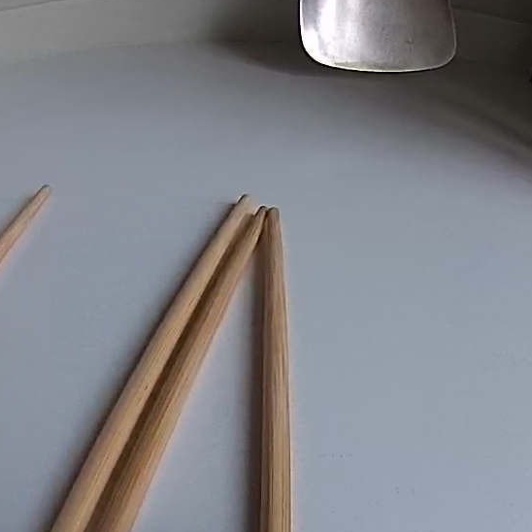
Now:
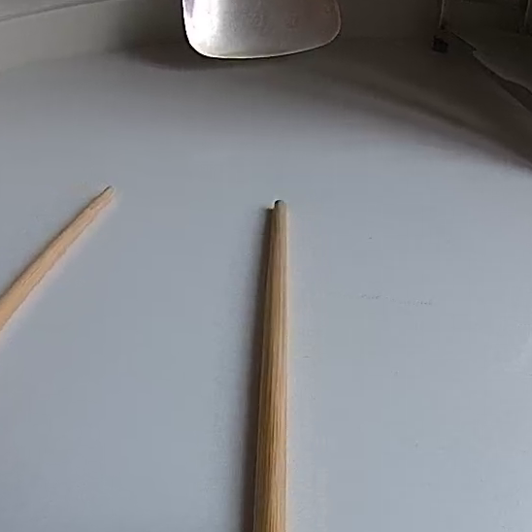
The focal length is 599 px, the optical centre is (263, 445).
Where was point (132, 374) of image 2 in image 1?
[313, 428]
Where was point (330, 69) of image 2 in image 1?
[443, 93]
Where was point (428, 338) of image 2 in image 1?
out of view
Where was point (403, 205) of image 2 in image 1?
out of view
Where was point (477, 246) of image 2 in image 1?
out of view
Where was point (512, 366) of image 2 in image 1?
out of view
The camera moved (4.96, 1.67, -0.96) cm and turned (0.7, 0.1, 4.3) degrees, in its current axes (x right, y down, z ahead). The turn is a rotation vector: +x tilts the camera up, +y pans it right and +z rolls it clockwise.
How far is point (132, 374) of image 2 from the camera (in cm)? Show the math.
Same point in image 1: (313, 428)
Lens distortion: small
Corrected for the turn = (313, 428) rotated by (-0.7, -0.1, -4.3) degrees = (311, 432)
Shift in x = 311 - 132 = 179 px
Pixels from centre = 311 - 263 = 48 px
Depth = (focal length * move right - pixels from centre * move ahead) / shift = (599 * 4.96 - 48 * (-0.96)) / 179 = (2971.04 - (-46.08)) / 179 = 3017.12 / 179 = 16.9 cm
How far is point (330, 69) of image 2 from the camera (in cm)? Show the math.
Same point in image 1: (443, 93)
Lens distortion: too large to triangulate
Estimated depth: about 31.2 cm
